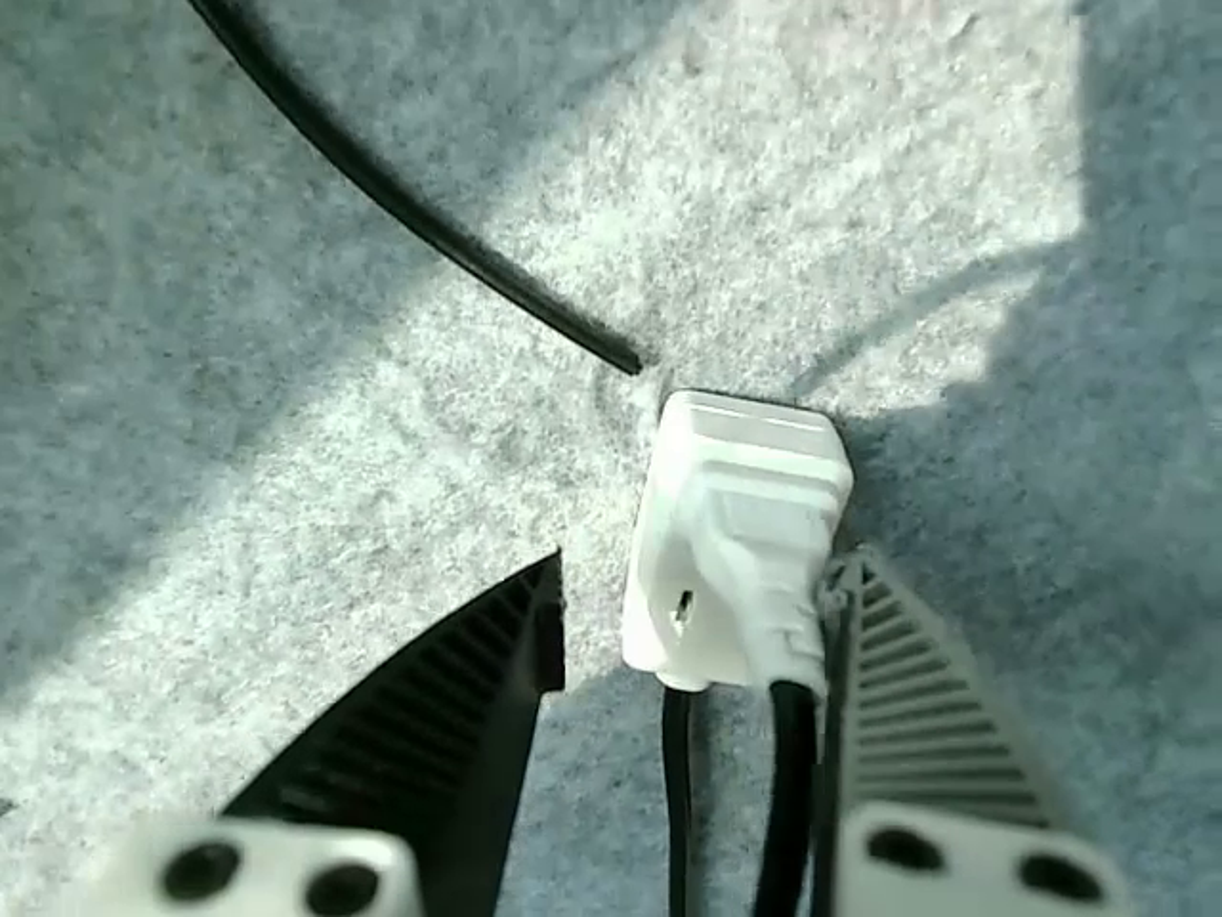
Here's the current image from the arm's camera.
* **the white plug overall length (cm):** 4.7
